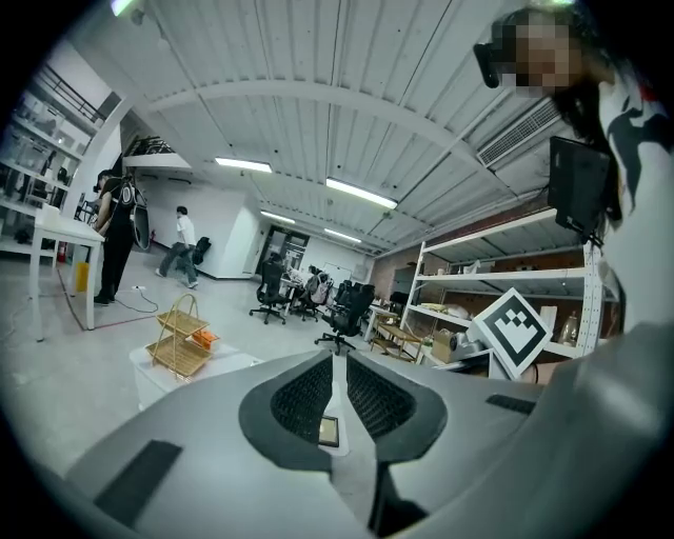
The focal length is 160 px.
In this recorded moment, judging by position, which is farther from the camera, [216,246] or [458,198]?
[216,246]

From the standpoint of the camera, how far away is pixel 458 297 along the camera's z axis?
6.278 feet

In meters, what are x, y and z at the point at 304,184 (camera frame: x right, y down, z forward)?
(-0.758, -1.930, 3.189)

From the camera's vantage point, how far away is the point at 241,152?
2.407m

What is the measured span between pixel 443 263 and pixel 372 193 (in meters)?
1.703

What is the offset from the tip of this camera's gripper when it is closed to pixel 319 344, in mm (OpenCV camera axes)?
(-317, 1081, 2233)

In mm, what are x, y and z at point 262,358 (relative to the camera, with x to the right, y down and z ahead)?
(-829, 935, 1499)

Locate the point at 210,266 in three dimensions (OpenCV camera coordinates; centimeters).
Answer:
(-372.8, -15.9, 384.2)

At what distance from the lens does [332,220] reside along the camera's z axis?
4881 mm

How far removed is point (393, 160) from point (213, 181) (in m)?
5.030

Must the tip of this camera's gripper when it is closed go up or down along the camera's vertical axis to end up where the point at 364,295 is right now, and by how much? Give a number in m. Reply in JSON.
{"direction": "down", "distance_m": 0.281}

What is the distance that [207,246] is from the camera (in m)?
3.789

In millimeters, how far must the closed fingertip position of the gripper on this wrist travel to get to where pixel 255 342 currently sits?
2122

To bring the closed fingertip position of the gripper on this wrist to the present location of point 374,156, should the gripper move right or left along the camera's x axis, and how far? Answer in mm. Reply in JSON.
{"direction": "right", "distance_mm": 494}

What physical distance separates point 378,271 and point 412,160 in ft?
12.777

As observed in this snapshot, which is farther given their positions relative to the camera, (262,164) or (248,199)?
(248,199)

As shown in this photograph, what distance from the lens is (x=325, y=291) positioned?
340.9 cm

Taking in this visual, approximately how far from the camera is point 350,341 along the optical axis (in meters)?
2.879

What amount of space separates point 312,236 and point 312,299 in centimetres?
244.4

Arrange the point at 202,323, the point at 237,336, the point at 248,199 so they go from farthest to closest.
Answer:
the point at 248,199 > the point at 237,336 > the point at 202,323

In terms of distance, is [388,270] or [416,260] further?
[388,270]

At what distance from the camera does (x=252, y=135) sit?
195.7 cm

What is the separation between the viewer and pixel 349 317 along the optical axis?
7.329 feet

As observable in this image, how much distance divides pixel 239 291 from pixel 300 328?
2284 millimetres

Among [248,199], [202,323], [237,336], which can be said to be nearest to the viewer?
[202,323]

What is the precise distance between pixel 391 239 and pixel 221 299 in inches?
190.18

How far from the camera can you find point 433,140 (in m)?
1.196
